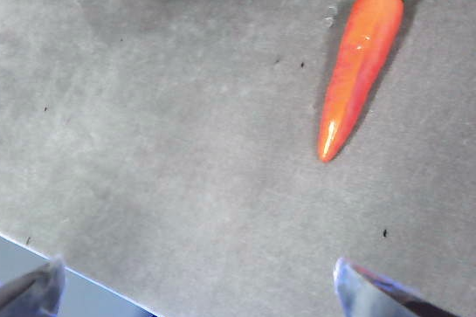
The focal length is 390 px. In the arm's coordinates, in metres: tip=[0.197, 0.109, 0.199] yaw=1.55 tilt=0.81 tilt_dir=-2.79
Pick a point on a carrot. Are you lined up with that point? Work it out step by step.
Carrot: at (375, 16)
Going straight down, the gripper lands at: (289, 314)
Offset right in the image ≈ 0.089 m
Offset up in the image ≈ 0.214 m
Image right, in the arm's axes = (cos(yaw), sin(yaw)) = (cos(1.55), sin(1.55)) = (0.021, 1.000)
Image up, in the arm's axes = (-sin(yaw), cos(yaw)) = (-1.000, 0.021)
Move = offset right * image right + offset up * image up = 0.089 * (0.021, 1.000) + 0.214 * (-1.000, 0.021) = (-0.212, 0.093) m
Target = tip + move = (0.197, 0.109) + (-0.212, 0.093) = (-0.015, 0.202) m
Distance to move = sqrt((-0.212)^2 + 0.093^2) = 0.232 m
Lined up (within 0.02 m)? 0.232 >= 0.02, so no
